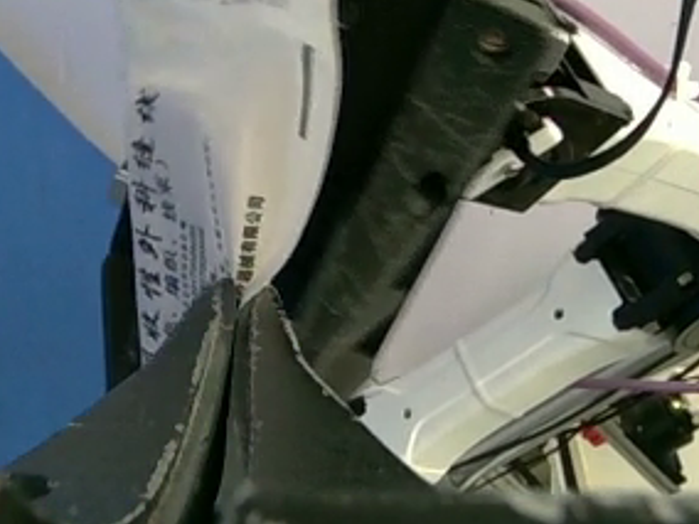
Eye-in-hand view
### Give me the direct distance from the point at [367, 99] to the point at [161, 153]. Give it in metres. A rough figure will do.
Roughly 0.07 metres.

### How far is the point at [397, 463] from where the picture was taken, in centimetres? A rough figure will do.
Roughly 8 centimetres.

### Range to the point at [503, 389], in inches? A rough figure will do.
Roughly 24 inches.

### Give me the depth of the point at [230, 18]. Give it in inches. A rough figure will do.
Roughly 6 inches.

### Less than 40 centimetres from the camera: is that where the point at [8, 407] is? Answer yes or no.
No.

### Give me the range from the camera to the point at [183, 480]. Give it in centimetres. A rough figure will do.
Roughly 8 centimetres.

